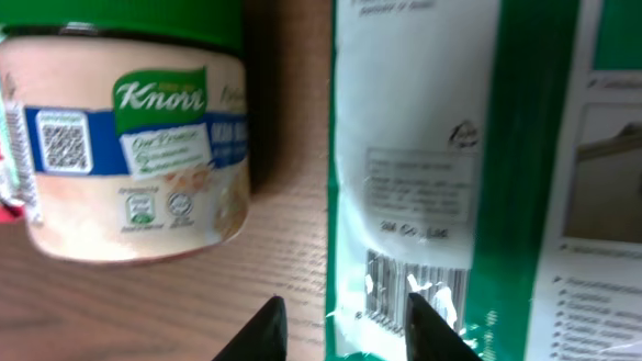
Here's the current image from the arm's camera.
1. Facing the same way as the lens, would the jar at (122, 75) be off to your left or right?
Left.
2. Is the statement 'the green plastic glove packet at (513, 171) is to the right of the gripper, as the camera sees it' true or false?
True.
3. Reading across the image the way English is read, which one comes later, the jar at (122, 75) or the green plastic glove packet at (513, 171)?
The green plastic glove packet.
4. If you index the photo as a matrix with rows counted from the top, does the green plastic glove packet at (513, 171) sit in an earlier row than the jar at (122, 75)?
No.
